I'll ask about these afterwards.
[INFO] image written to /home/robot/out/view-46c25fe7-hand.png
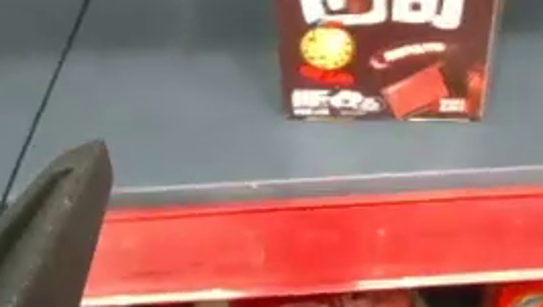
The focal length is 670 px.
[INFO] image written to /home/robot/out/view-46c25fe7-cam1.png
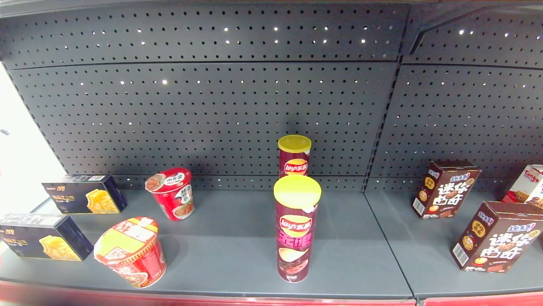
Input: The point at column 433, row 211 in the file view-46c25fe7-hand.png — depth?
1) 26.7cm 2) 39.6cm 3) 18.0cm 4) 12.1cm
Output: 1
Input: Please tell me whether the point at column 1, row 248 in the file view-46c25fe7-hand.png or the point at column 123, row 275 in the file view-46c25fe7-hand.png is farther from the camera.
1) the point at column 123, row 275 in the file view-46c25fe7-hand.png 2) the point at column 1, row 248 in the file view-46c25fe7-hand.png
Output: 1
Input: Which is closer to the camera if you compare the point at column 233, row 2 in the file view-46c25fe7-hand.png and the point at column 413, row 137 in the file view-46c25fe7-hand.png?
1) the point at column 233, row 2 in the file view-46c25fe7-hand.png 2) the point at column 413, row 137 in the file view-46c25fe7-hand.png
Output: 2
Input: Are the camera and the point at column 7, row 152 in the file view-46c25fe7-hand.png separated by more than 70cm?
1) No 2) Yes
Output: 1
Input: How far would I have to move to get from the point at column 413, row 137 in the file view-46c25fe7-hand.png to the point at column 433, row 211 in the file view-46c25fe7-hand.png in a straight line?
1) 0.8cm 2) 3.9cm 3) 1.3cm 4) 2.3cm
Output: 2
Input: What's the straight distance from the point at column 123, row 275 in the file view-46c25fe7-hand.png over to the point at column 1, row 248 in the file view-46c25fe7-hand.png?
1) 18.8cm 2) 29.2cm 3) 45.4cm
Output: 1
